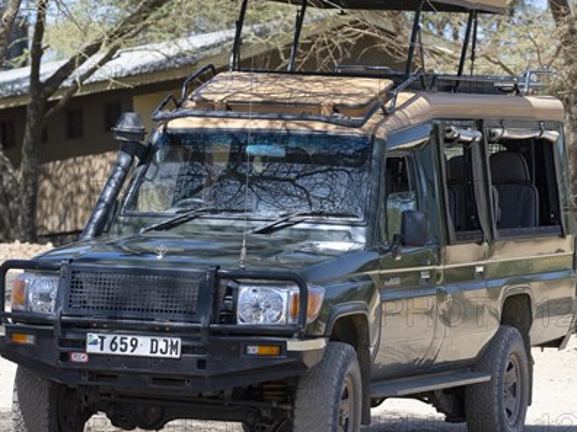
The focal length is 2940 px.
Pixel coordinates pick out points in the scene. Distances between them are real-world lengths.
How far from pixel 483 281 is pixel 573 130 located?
1455 centimetres

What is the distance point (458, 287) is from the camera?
19.1 meters

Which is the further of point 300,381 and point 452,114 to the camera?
point 452,114

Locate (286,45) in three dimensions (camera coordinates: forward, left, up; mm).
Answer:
(45459, 34, 2633)

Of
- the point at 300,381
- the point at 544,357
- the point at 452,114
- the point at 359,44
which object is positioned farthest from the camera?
the point at 359,44

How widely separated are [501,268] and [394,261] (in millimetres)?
3229

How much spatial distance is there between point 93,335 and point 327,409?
50.4 inches

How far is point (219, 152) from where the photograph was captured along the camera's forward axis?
17874mm

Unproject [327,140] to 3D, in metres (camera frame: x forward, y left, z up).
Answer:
(17.76, -0.23, 0.46)

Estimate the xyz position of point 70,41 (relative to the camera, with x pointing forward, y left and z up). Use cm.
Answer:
(5496, 407, 327)

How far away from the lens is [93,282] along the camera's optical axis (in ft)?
50.9

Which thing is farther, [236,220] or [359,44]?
[359,44]

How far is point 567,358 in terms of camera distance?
1177 inches

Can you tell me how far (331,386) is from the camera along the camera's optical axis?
50.7 feet

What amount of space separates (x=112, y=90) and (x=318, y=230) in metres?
41.7

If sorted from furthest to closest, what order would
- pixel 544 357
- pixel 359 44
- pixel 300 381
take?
pixel 359 44 > pixel 544 357 > pixel 300 381

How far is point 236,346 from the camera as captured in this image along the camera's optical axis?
1506cm

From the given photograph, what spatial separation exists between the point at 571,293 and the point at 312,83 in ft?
15.4

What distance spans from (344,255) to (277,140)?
5.45 ft

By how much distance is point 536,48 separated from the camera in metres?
32.5

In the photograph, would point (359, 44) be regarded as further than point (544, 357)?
Yes

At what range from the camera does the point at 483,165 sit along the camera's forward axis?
66.1 feet

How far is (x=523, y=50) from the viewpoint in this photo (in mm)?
34479
